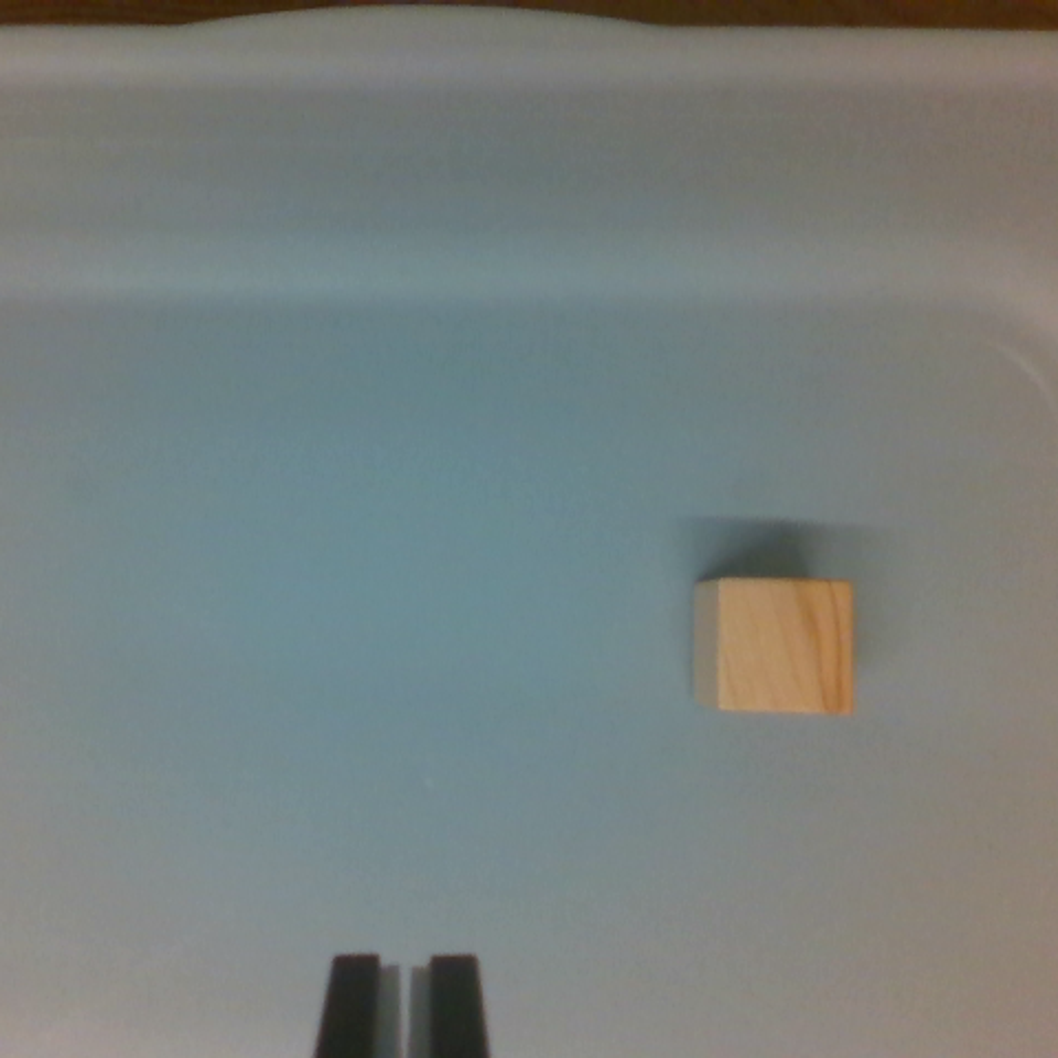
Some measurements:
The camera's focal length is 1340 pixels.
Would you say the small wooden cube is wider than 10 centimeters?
no
